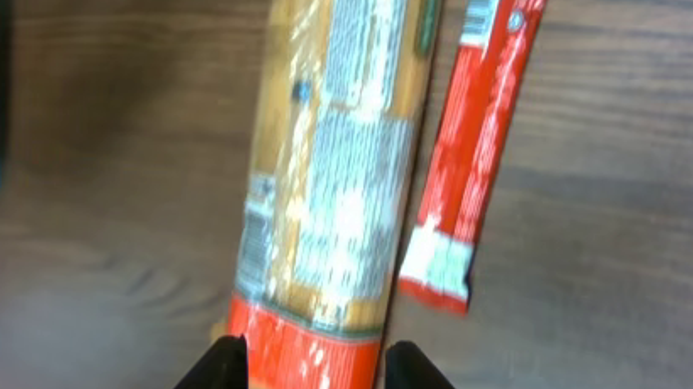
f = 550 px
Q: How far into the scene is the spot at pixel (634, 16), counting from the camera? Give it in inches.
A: Maybe 8.3 inches.
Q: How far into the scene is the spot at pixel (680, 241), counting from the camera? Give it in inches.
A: Maybe 8.2 inches.
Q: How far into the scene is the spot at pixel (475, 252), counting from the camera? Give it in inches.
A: Maybe 9.7 inches.
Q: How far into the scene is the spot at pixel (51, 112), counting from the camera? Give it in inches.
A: Maybe 15.3 inches.
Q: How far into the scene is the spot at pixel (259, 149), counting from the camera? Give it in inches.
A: Maybe 10.5 inches.
